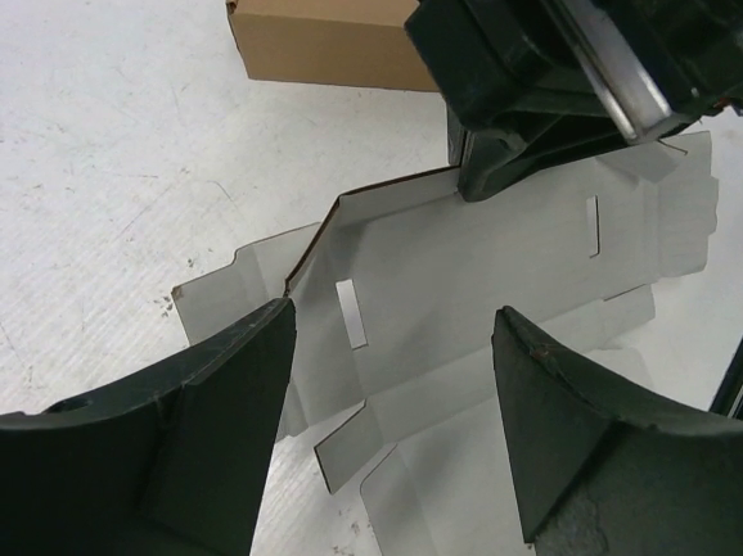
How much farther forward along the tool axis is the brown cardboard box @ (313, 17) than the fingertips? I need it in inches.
Around 7.6 inches to go.
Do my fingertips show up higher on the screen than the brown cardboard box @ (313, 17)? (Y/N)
N.
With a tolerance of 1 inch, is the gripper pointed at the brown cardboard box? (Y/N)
N
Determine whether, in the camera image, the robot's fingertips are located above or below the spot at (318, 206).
The robot's fingertips appear below the spot at (318, 206) in the camera image.
